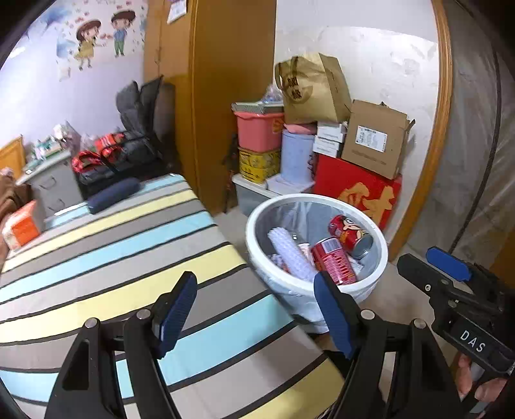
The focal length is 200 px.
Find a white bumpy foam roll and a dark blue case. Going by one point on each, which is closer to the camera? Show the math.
White bumpy foam roll: at (291, 253), depth ~ 27.2 cm
Dark blue case: at (113, 193), depth ~ 36.5 cm
Compare the depths: 27.2 < 36.5
Closer to the camera: white bumpy foam roll
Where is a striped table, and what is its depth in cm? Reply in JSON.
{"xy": [113, 258], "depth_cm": 25.0}
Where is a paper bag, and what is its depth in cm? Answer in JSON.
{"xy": [314, 89], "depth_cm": 61.9}
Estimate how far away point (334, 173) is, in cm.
79.9
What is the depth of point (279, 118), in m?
0.869
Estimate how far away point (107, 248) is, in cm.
26.5
